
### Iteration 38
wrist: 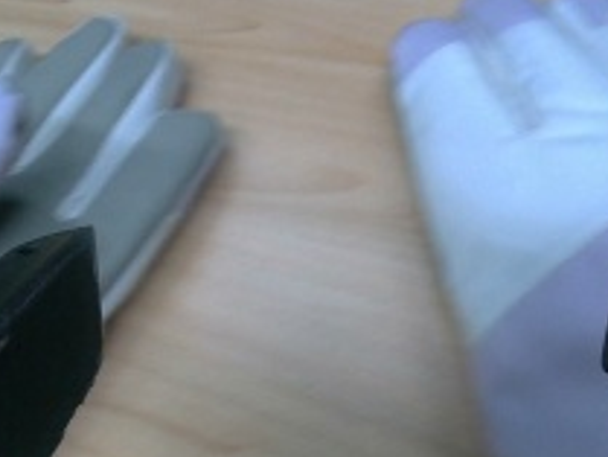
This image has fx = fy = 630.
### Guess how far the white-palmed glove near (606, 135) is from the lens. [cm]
roughly 16.2 centimeters


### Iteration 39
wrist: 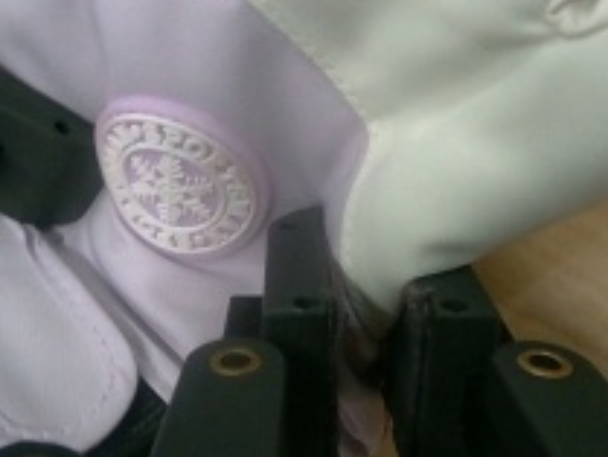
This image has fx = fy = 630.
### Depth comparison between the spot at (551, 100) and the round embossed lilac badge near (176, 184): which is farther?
the round embossed lilac badge near (176, 184)

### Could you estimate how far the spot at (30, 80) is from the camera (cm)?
roughly 9.5 centimeters

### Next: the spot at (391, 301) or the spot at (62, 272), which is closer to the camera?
the spot at (391, 301)


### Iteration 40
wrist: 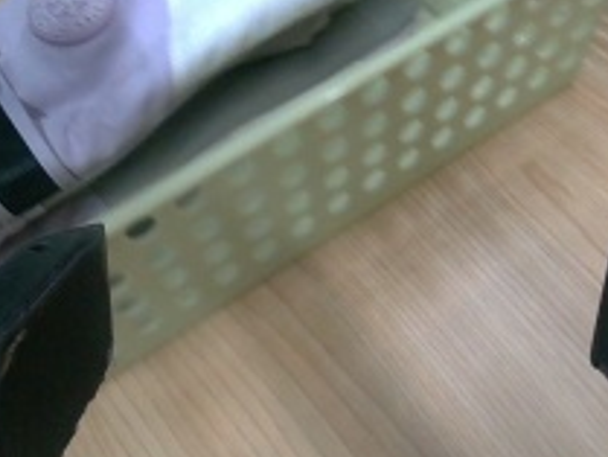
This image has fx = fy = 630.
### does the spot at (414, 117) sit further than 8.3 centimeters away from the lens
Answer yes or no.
yes

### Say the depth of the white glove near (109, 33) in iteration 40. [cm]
roughly 20.3 centimeters

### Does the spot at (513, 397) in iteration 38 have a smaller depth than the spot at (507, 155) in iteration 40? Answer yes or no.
yes

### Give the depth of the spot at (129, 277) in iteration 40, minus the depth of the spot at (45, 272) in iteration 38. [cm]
9.3 centimeters

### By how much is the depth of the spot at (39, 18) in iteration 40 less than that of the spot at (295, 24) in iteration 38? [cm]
5.6 centimeters

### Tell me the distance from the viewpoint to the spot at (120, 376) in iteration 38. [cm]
roughly 19.1 centimeters

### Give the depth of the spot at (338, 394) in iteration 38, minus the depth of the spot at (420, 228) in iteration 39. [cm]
9.0 centimeters

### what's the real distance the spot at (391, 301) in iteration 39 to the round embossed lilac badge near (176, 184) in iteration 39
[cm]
roughly 3.7 centimeters

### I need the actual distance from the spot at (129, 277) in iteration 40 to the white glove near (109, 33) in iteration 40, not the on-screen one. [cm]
roughly 8.3 centimeters

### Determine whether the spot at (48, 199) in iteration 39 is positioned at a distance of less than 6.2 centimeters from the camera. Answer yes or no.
no

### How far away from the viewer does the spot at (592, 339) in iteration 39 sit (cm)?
roughly 14.5 centimeters

